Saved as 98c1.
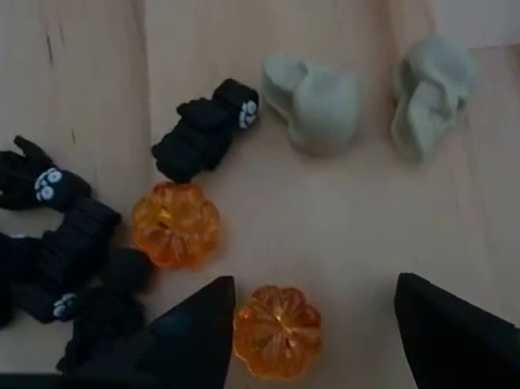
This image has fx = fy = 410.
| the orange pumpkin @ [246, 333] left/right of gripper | left |
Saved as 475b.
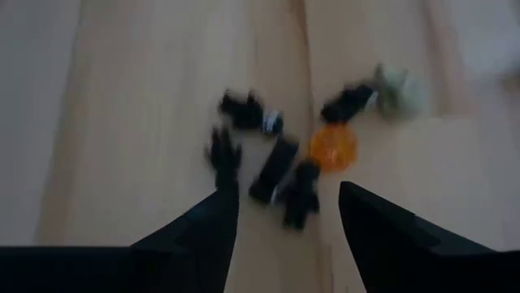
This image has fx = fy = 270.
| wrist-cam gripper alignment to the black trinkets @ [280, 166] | left: 0.1 in, up: 0.1 in |
